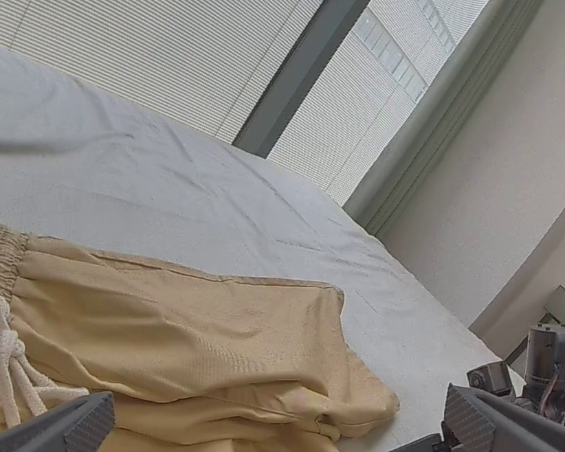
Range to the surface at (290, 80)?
The surface at (290, 80) sits about 139 cm away.
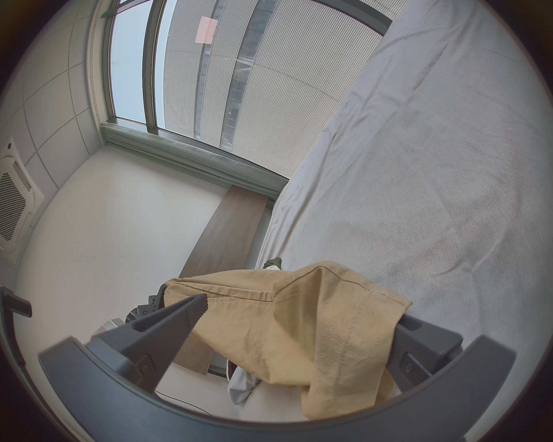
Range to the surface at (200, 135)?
The surface at (200, 135) sits about 123 cm away.
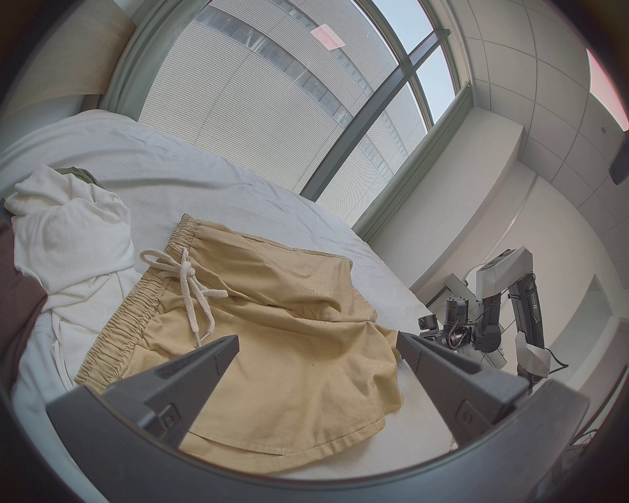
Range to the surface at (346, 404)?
The surface at (346, 404) sits about 18 cm away.
